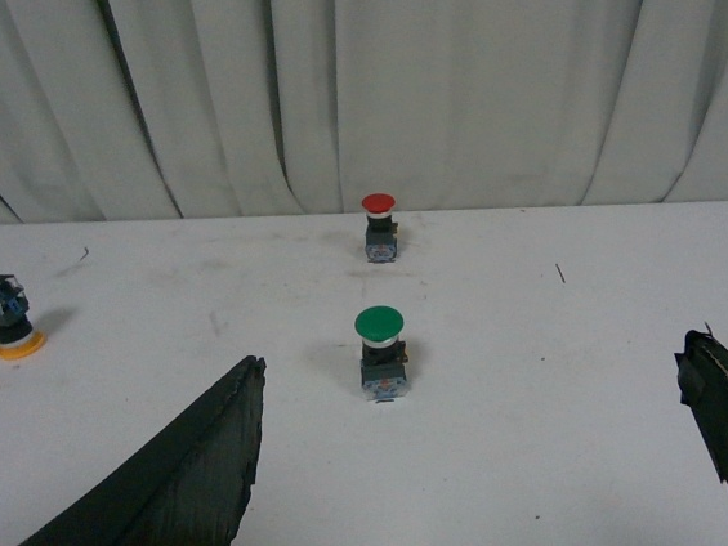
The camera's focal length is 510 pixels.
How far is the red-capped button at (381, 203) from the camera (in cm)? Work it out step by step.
Physical size: about 3.7 cm
Endpoints: (362, 203), (394, 203)
Size in the image = 394 - 362 = 32 px
Distance from the camera = focal length * physical size / size in the image = 510 * 3.7 / 32 = 59.0 cm
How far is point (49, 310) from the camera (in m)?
0.56
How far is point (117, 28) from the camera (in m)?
0.56
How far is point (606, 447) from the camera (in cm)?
38.9
